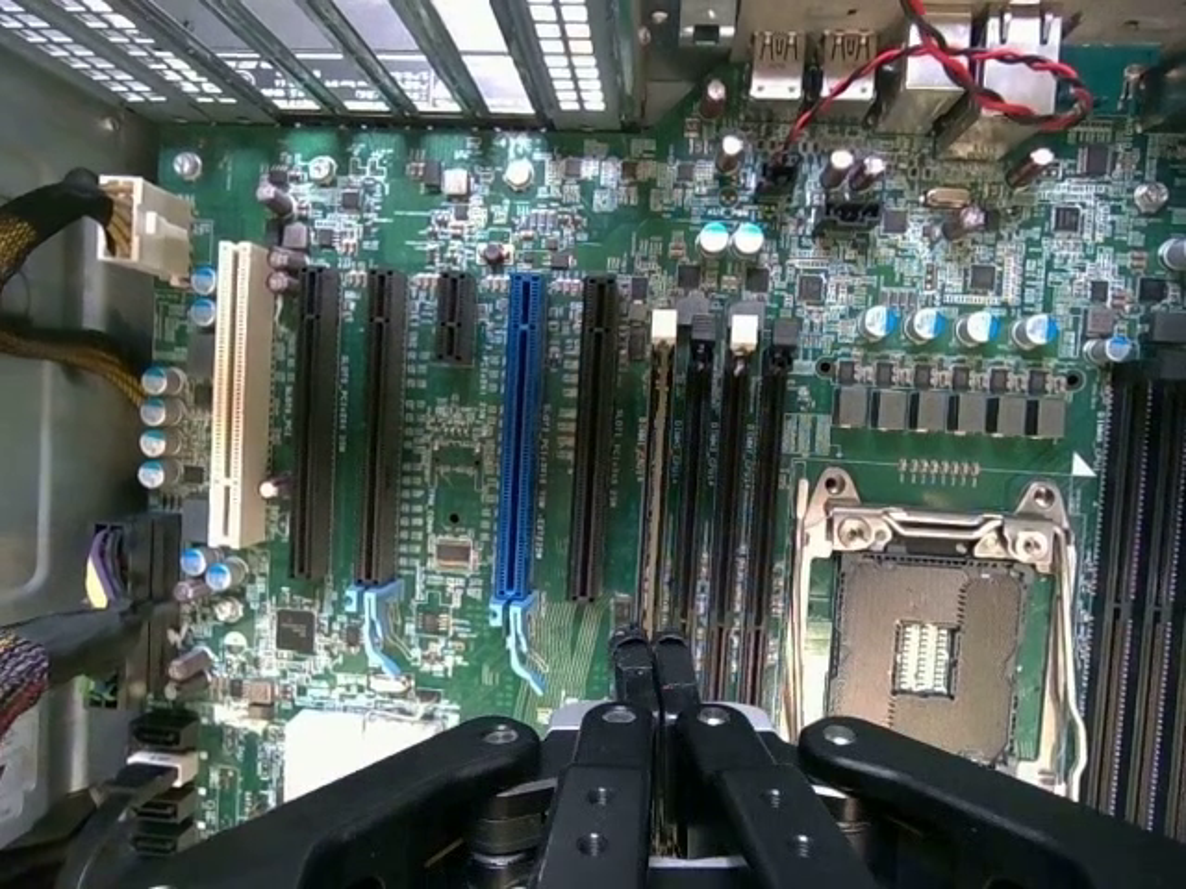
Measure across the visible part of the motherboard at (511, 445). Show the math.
Physical span ≈ 27.0 cm
Opposite edges: (152, 463), (1107, 417)
Apparent span = sqrt((1107 - 152)^2 + (463 - 417)^2) = 956 px
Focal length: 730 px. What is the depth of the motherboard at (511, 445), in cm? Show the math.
Depth = focal length * physical span / apparent span = 730 * 27.0 / 956 = 20.6 cm
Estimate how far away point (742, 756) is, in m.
0.100
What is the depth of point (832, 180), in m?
0.196
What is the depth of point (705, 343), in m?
0.191
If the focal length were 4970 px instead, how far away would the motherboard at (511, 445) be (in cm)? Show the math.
Depth = focal length * physical span / apparent span = 4970 * 27.0 / 956 = 140.4 cm
